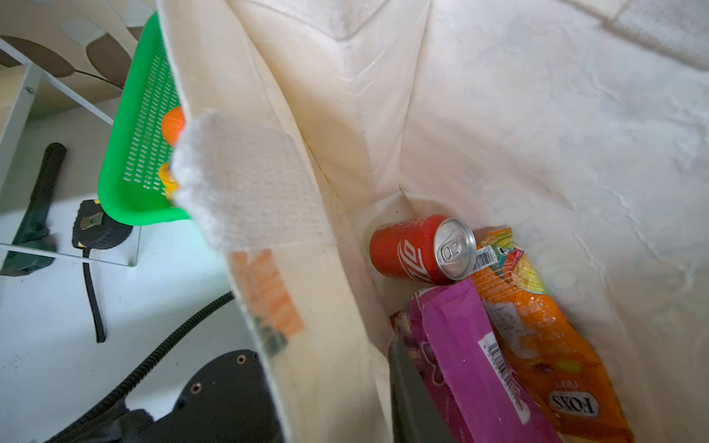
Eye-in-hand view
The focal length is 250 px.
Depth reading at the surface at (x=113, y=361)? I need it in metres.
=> 0.328 m
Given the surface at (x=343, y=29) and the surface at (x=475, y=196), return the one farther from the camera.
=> the surface at (x=475, y=196)
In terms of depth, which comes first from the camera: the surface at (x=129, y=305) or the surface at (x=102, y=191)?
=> the surface at (x=102, y=191)
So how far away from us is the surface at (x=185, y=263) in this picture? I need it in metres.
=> 0.363 m
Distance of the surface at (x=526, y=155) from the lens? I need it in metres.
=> 0.166 m
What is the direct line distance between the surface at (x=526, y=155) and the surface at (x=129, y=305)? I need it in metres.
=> 0.502 m
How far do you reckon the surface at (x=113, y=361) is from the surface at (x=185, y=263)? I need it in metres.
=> 0.139 m
